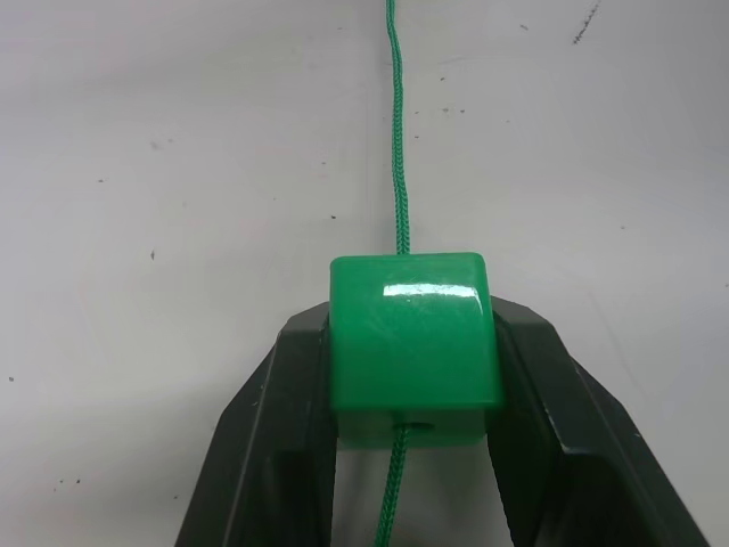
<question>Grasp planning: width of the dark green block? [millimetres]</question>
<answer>27 millimetres.</answer>
